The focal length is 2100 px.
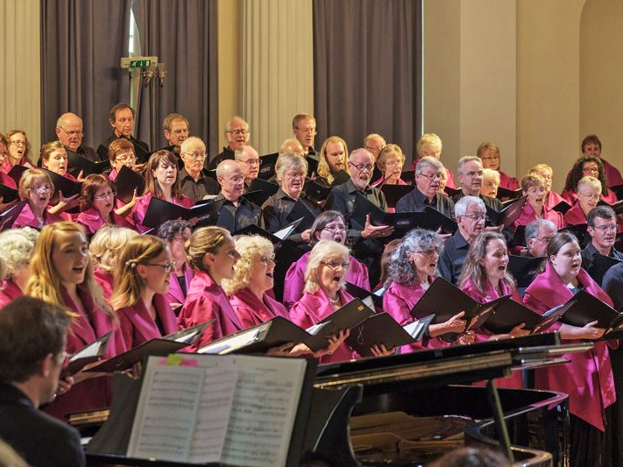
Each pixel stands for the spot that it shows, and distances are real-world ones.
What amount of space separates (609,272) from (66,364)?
5.65 meters

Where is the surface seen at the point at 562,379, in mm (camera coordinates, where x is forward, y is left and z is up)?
(10312, -1233, -717)

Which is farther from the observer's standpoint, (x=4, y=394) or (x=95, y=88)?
(x=95, y=88)

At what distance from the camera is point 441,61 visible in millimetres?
20373

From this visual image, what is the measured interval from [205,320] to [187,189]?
5218 millimetres

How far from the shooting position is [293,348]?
8.17m

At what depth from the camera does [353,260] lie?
11.5m

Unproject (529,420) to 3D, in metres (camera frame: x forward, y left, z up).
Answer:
(7.59, -0.79, -0.67)

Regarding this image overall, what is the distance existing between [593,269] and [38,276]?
533 cm

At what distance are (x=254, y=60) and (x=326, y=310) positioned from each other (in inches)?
354

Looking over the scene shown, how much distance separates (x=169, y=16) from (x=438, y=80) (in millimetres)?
3240

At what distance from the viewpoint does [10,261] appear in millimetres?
7533

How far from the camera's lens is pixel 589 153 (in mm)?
18188

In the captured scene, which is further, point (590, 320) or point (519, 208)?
point (519, 208)

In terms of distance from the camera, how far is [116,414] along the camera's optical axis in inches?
204

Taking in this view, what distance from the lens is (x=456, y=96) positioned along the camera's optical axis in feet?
65.5

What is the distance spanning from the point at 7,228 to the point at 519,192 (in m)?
5.92

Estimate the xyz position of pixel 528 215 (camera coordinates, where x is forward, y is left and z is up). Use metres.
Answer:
(14.30, -1.48, 0.13)

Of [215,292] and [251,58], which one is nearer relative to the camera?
[215,292]

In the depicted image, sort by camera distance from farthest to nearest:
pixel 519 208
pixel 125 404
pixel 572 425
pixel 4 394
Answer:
1. pixel 519 208
2. pixel 572 425
3. pixel 125 404
4. pixel 4 394

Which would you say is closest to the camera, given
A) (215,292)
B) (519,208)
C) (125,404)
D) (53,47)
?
(125,404)

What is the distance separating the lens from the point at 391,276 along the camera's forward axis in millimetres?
10021

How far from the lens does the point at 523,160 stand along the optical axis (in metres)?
20.6
